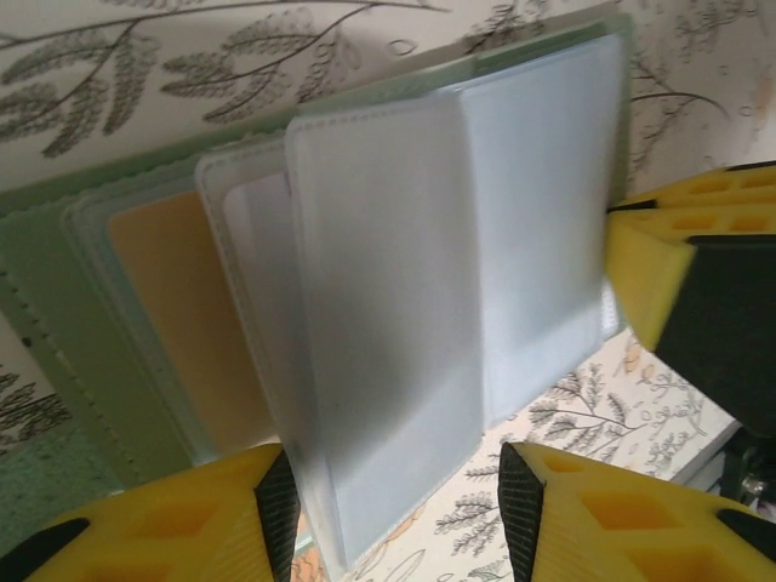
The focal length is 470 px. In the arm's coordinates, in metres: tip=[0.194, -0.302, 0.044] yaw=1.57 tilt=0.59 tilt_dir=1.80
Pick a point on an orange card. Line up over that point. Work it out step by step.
Orange card: pixel (169, 315)
Spot straight below the gripper: (360, 424)
Offset right in the image ≈ -0.033 m
Offset up in the image ≈ 0.030 m
Image right, in the arm's axes = (cos(yaw), sin(yaw)) = (cos(1.57), sin(1.57)) = (0.001, 1.000)
Image up, in the arm's axes = (-sin(yaw), cos(yaw)) = (-1.000, 0.001)
Move = offset right × image right + offset up × image up = -0.033 × (0.001, 1.000) + 0.030 × (-1.000, 0.001) = (-0.030, -0.033) m
New position = tip + move = (0.194, -0.302) + (-0.030, -0.033) = (0.164, -0.335) m
Distance to move = √((-0.030)² + (-0.033)²) = 0.045 m
Lined up before moving (within 0.02 m)? 0.045 ≥ 0.02, so no
